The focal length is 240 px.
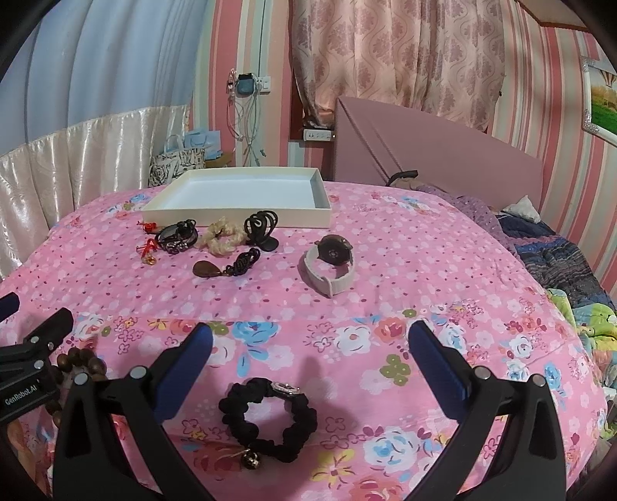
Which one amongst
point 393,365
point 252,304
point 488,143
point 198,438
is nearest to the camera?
point 198,438

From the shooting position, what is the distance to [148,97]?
20.63 inches

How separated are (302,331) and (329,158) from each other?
1212 mm

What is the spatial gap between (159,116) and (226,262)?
852 millimetres

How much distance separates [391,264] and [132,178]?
0.81 m

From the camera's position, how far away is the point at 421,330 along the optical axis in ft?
0.30

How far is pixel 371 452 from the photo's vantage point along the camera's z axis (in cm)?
11.7

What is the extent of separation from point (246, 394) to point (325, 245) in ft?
0.65

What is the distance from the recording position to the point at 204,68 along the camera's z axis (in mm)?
883

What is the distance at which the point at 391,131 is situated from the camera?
1.09 m

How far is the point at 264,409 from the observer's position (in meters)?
0.14

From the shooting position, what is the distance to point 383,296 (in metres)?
0.25

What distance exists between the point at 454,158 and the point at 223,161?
132.7cm

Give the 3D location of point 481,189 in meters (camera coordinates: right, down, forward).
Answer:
(1.188, -0.441, 1.282)

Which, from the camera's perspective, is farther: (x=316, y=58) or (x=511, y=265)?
(x=316, y=58)

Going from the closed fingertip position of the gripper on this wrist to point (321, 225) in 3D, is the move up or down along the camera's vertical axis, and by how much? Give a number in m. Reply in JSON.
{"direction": "up", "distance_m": 0.080}

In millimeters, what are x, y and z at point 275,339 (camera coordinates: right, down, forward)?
(-29, 77, 201)

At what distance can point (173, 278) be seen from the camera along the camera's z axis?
0.841 ft

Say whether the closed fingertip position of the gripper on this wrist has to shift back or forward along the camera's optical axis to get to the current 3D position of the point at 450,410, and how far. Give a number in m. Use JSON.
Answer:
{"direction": "back", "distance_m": 0.070}

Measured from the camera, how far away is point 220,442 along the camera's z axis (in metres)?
0.12

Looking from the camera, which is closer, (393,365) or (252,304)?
(393,365)

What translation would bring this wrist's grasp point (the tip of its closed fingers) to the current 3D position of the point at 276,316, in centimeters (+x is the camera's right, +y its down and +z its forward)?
(-3.3, 2.6, 9.6)

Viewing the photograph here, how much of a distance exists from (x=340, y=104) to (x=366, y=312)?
1.13 metres

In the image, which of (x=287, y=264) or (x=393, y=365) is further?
(x=287, y=264)

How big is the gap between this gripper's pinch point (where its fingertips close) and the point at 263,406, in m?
0.09

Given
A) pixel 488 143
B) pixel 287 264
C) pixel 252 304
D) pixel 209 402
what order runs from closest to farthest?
pixel 209 402 → pixel 252 304 → pixel 287 264 → pixel 488 143

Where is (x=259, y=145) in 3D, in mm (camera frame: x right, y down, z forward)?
(-268, -583, 1173)
